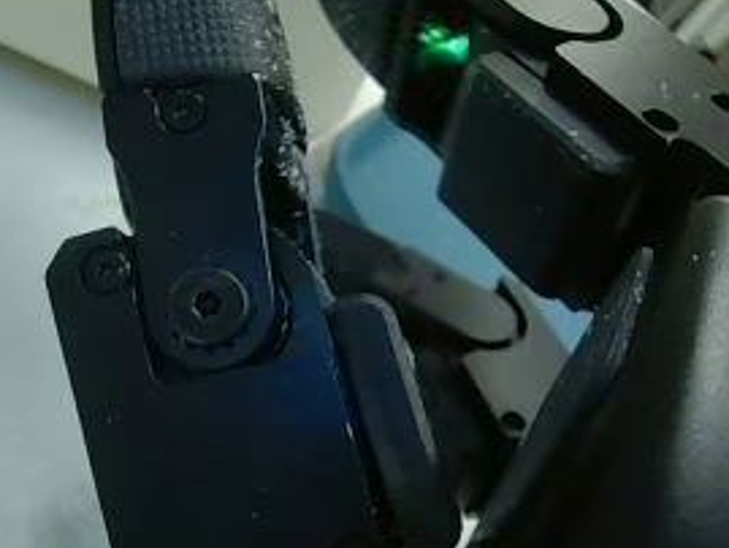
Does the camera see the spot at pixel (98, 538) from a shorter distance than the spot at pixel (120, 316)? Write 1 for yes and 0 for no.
0
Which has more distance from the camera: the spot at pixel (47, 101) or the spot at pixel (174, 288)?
the spot at pixel (47, 101)
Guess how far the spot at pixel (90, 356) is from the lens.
3.0 inches
